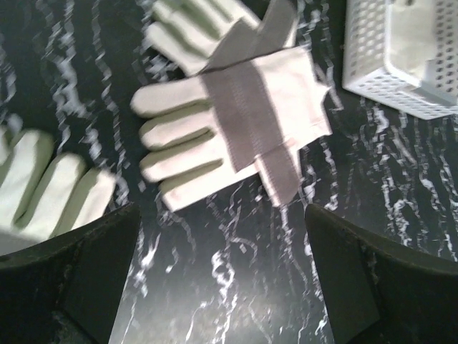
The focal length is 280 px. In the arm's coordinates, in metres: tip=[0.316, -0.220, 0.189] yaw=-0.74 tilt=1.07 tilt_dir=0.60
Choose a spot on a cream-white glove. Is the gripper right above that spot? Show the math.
Cream-white glove: pixel (201, 35)
Going straight down, the gripper lands at: (160, 213)
Offset right in the image: about 0.037 m
Offset up in the image: about 0.215 m
Image right, in the arm's axes = (cos(yaw), sin(yaw)) = (cos(-0.74), sin(-0.74)) = (0.738, -0.674)
Image up, in the arm's axes = (-sin(yaw), cos(yaw)) = (0.674, 0.738)
Move = offset right * image right + offset up * image up = 0.037 * (0.738, -0.674) + 0.215 * (0.674, 0.738) = (0.172, 0.134) m
Target = tip + move = (0.316, -0.220) + (0.172, 0.134) = (0.488, -0.086) m
Distance to move = sqrt(0.172^2 + 0.134^2) = 0.218 m
Lined up (within 0.02 m)? 0.218 >= 0.02, so no
